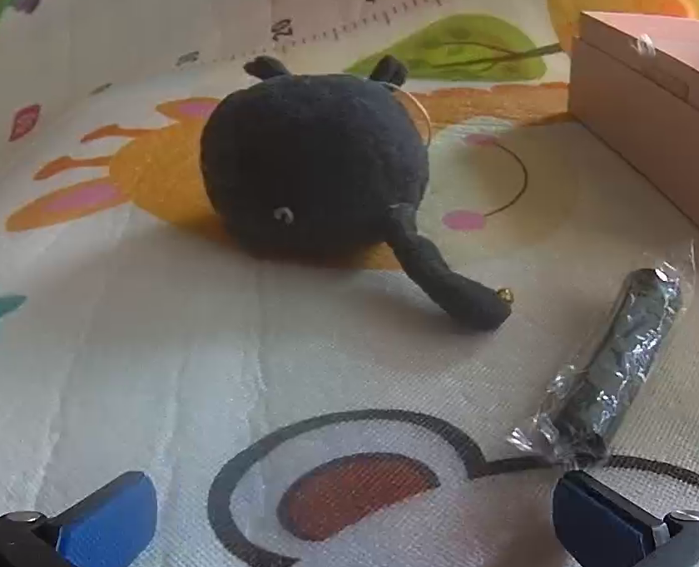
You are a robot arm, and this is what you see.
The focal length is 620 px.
what depth is the spot at pixel (552, 476) at
15.8cm

how far away is the spot at pixel (697, 550) from the camera in this shot
7.6cm

Tell me which of the spot at pixel (276, 522) and the spot at pixel (466, 334) is more distant from the lens.
the spot at pixel (466, 334)

Which is the more distant of the spot at pixel (175, 452) and the spot at pixel (482, 362)?
the spot at pixel (482, 362)

From where this photo was taken, how far away is the spot at pixel (620, 17)?
33.5cm

Q: distance between the spot at pixel (620, 17) and the spot at pixel (276, 522)?
34.6cm

